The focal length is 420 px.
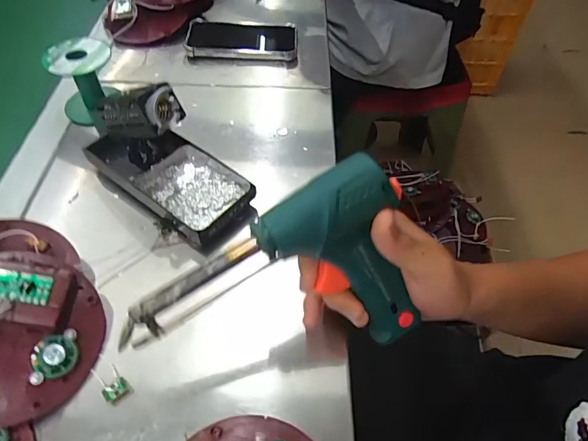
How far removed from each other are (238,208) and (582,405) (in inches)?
11.35

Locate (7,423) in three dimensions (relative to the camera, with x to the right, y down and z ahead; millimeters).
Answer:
(-187, 132, 273)

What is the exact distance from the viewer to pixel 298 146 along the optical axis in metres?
0.603

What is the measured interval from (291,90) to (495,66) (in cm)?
146.6

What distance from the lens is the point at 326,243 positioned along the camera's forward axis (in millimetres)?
257

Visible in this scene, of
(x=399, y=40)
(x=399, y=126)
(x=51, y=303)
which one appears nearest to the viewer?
(x=51, y=303)

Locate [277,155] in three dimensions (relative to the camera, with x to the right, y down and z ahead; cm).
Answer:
(-2.4, -9.6, 61.4)

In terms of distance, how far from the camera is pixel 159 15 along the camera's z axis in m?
0.579

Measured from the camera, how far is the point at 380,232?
0.830ft

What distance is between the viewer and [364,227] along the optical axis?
25.9cm

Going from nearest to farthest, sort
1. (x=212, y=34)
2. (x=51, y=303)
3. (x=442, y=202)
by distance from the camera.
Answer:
1. (x=51, y=303)
2. (x=212, y=34)
3. (x=442, y=202)

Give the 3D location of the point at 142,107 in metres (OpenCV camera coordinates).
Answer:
(-0.118, -0.088, 0.326)

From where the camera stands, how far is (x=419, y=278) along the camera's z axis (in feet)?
0.893

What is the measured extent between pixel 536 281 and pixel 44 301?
1.246 ft

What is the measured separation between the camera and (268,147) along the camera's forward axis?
23.78 inches

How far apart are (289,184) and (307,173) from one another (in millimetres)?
33

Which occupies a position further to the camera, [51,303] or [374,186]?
[51,303]

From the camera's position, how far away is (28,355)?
0.972 ft

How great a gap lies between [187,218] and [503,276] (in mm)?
276

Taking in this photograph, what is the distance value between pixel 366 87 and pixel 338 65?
86 mm

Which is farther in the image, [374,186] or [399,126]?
[399,126]

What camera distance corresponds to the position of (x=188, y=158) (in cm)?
43.0

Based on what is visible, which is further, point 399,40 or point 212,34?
point 399,40
